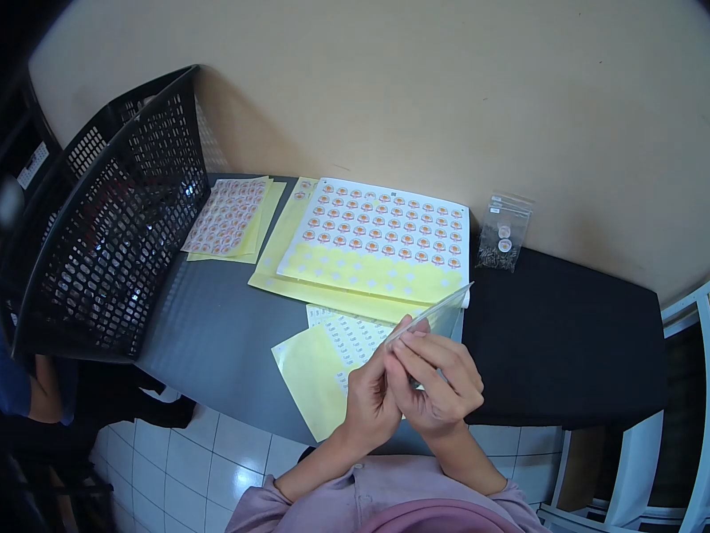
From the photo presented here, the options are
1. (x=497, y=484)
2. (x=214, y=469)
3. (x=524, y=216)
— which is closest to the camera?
(x=497, y=484)

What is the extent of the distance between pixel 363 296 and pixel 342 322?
0.055 m

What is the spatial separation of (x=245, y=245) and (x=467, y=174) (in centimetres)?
47.6

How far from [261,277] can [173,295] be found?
0.211 m

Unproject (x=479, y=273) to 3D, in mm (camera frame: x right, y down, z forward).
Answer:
(271, 14, 552)

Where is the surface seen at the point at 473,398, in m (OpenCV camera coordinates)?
(0.090, 0.103, 0.180)

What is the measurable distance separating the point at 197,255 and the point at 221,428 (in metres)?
1.103

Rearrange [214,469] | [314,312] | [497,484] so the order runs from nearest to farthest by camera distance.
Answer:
[497,484] < [314,312] < [214,469]

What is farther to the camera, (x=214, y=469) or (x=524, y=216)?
(x=214, y=469)

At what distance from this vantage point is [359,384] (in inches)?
8.60

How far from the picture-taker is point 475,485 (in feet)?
0.719

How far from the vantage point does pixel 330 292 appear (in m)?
0.454

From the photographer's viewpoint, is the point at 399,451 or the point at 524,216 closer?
the point at 399,451

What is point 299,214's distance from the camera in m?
0.539

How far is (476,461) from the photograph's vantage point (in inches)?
9.09

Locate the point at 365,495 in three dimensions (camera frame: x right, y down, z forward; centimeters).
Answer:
(0.3, 23.1, 20.6)

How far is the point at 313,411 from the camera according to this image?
0.368 metres

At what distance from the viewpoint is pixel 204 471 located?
0.969 metres

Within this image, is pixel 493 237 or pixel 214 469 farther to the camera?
pixel 214 469

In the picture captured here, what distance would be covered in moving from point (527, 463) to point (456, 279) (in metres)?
1.311

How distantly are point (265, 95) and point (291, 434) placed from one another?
22.75 inches

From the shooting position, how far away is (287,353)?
409mm

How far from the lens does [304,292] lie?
456 millimetres
